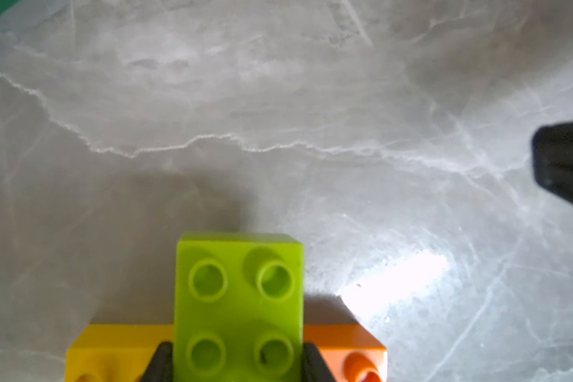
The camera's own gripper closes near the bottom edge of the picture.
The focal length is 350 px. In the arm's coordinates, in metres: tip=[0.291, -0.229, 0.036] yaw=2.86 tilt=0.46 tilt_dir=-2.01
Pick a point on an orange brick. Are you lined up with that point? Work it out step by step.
Orange brick: at (367, 380)
Spot straight below the gripper: (234, 365)
Error right in the picture ~ 0.042 m
Error up in the picture ~ -0.012 m
Picture right, in the arm's axes = (cos(yaw), sin(yaw)) = (cos(2.86), sin(2.86)) = (-0.961, 0.278)
Picture up, in the arm's axes = (-sin(yaw), cos(yaw)) = (-0.278, -0.961)
Move = error right * picture right + error up * picture up = 0.042 * (-0.961, 0.278) + (-0.012) * (-0.278, -0.961) = (-0.037, 0.023) m
Target = tip + move = (0.291, -0.229) + (-0.037, 0.023) = (0.254, -0.206) m
Distance to move = sqrt((-0.037)**2 + 0.023**2) = 0.044 m
Lined up (within 0.02 m)? 0.044 >= 0.02, so no
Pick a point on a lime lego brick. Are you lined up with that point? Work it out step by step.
Lime lego brick: at (238, 292)
Spot straight below the gripper: (234, 365)
Error right in the picture ~ 0.000 m
Error up in the picture ~ 0.022 m
Picture right, in the arm's axes = (cos(yaw), sin(yaw)) = (cos(2.86), sin(2.86)) = (-0.961, 0.278)
Picture up, in the arm's axes = (-sin(yaw), cos(yaw)) = (-0.278, -0.961)
Move = error right * picture right + error up * picture up = 0.000 * (-0.961, 0.278) + 0.022 * (-0.278, -0.961) = (-0.006, -0.021) m
Target = tip + move = (0.291, -0.229) + (-0.006, -0.021) = (0.285, -0.250) m
Distance to move = sqrt((-0.006)**2 + (-0.021)**2) = 0.022 m
Lined up (within 0.02 m)? 0.022 >= 0.02, so no
